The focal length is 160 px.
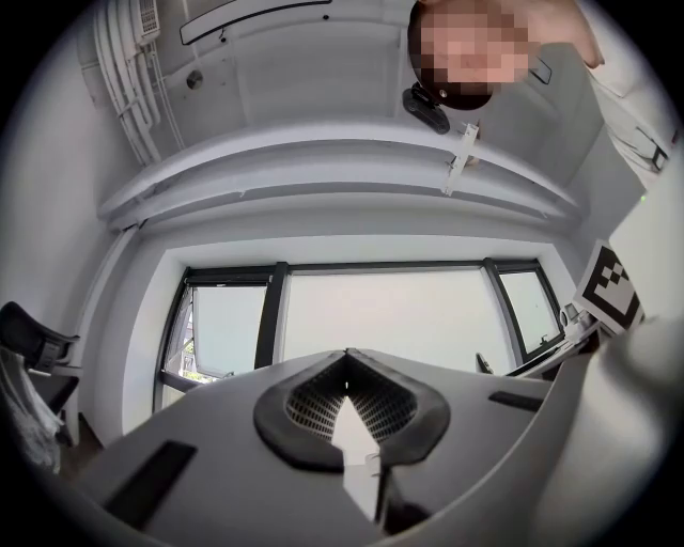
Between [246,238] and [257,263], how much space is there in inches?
9.97

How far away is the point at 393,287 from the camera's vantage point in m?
1.088

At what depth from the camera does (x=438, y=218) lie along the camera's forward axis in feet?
3.165

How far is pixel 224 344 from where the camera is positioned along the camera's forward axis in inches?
40.07

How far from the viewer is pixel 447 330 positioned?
92.5 cm

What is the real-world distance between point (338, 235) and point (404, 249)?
1.443 feet

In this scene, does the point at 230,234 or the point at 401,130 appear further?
the point at 230,234

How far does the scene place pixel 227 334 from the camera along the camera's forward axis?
1037 millimetres

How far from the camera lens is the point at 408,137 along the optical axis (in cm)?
58.9

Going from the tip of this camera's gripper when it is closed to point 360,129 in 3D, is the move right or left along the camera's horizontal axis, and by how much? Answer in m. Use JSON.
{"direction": "right", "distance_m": 0.066}

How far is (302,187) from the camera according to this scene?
88.2 centimetres

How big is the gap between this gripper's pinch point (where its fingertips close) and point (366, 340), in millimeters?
882

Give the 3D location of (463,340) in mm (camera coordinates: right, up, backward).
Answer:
(792, -451, -885)

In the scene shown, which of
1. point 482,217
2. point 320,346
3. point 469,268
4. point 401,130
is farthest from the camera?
point 469,268

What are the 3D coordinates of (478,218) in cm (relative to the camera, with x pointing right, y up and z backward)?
(102.4, 41.3, -99.1)

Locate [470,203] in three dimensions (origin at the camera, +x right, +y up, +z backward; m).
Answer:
(0.913, 0.498, -0.937)

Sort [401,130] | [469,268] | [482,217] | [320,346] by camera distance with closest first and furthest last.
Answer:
[401,130], [320,346], [482,217], [469,268]

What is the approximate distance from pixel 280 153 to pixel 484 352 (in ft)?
5.690

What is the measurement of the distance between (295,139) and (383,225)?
642mm

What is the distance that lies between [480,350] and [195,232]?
218.2 cm

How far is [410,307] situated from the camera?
1015 millimetres

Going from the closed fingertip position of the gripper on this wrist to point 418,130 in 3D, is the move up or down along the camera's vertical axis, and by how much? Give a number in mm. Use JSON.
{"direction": "up", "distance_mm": 703}

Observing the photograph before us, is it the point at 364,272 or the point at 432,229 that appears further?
the point at 364,272

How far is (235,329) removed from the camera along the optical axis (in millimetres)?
1047

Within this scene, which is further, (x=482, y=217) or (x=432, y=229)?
(x=482, y=217)

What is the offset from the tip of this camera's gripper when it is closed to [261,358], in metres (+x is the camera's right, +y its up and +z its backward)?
(-0.454, -0.412, -0.650)

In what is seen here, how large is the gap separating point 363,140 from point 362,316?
3.247ft
